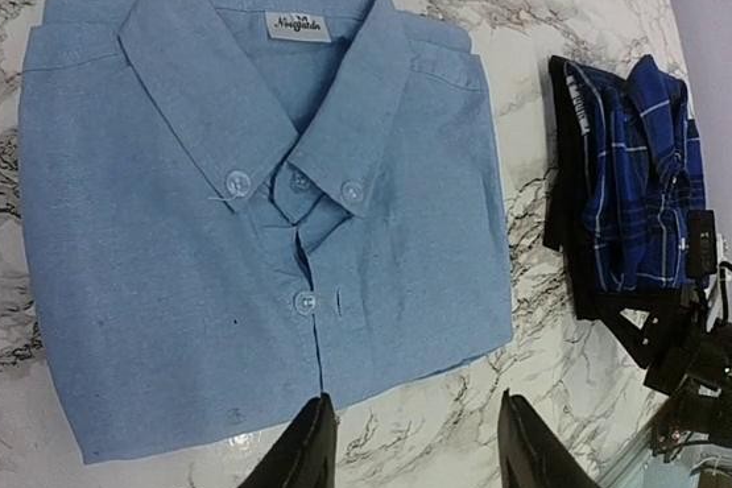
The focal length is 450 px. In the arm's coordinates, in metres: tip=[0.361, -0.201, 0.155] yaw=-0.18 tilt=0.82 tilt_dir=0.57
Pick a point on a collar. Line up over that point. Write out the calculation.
Collar: pixel (222, 111)
Going straight down, the gripper lands at: (262, 329)
Gap right in the image ~ -0.018 m
Gap up in the image ~ 0.095 m
Image right, in the arm's axes = (cos(yaw), sin(yaw)) = (cos(-0.18), sin(-0.18)) = (0.984, -0.179)
Image up, in the arm's axes = (-sin(yaw), cos(yaw)) = (0.179, 0.984)
Move = gap right * image right + gap up * image up = -0.018 * (0.984, -0.179) + 0.095 * (0.179, 0.984) = (-0.001, 0.097) m
New position = tip + move = (0.361, -0.201) + (-0.001, 0.097) = (0.360, -0.104) m
Length of the move = sqrt((-0.001)**2 + 0.097**2) = 0.097 m
Lined up already (within 0.02 m)? 0.097 >= 0.02, so no
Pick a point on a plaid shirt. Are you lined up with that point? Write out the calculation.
Plaid shirt: pixel (637, 128)
Going straight down, the gripper lands at: (262, 329)
Gap right in the image ~ 0.284 m
Gap up in the image ~ 0.119 m
Image right, in the arm's axes = (cos(yaw), sin(yaw)) = (cos(-0.18), sin(-0.18)) = (0.984, -0.179)
Image up, in the arm's axes = (-sin(yaw), cos(yaw)) = (0.179, 0.984)
Move = gap right * image right + gap up * image up = 0.284 * (0.984, -0.179) + 0.119 * (0.179, 0.984) = (0.301, 0.066) m
New position = tip + move = (0.361, -0.201) + (0.301, 0.066) = (0.662, -0.135) m
Length of the move = sqrt(0.301**2 + 0.066**2) = 0.308 m
Lined up (within 0.02 m)? 0.308 >= 0.02, so no
